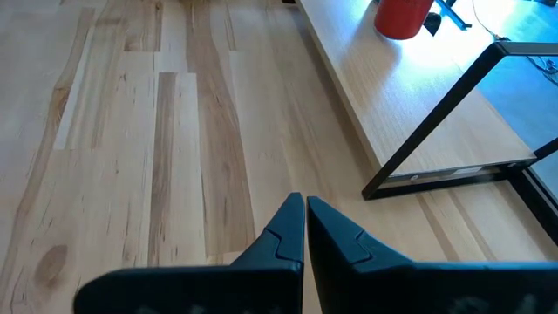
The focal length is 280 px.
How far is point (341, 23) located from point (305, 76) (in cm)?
9.9

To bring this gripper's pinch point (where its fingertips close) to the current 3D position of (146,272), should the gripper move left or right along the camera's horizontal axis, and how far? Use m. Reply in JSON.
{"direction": "left", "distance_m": 0.027}

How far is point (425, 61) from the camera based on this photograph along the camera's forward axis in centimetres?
38.8

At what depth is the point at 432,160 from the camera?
27.8 centimetres

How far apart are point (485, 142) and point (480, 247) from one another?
0.113m

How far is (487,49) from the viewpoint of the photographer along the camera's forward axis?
0.154 m

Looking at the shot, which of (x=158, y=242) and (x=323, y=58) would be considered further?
(x=323, y=58)

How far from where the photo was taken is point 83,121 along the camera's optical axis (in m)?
0.283

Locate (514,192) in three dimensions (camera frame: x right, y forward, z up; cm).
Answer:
(27.8, 33.7, -4.1)

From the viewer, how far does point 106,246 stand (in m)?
0.221

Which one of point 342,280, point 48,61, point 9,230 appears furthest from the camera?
point 48,61

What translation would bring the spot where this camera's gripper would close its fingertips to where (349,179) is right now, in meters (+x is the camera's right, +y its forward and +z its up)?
(0.059, 0.195, -0.004)

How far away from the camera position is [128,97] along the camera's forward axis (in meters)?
0.312

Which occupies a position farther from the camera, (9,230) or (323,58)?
(323,58)

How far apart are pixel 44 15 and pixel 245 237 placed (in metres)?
0.396

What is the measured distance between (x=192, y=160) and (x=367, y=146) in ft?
0.575

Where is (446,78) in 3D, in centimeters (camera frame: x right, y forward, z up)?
(21.5, 37.1, 10.5)

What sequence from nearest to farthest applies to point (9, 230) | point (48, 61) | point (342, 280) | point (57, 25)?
point (342, 280), point (9, 230), point (48, 61), point (57, 25)

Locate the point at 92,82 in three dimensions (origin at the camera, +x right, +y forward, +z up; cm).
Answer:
(-21.6, 31.5, 8.6)

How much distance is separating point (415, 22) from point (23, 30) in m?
0.494

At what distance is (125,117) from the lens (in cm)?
29.6

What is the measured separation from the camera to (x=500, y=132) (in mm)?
326

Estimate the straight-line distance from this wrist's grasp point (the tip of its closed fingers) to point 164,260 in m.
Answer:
0.168

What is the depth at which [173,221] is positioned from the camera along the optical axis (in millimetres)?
243

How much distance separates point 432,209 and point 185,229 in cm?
25.0

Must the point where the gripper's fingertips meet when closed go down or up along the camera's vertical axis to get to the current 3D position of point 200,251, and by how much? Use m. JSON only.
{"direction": "down", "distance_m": 0.058}

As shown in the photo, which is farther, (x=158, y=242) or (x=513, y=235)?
(x=513, y=235)
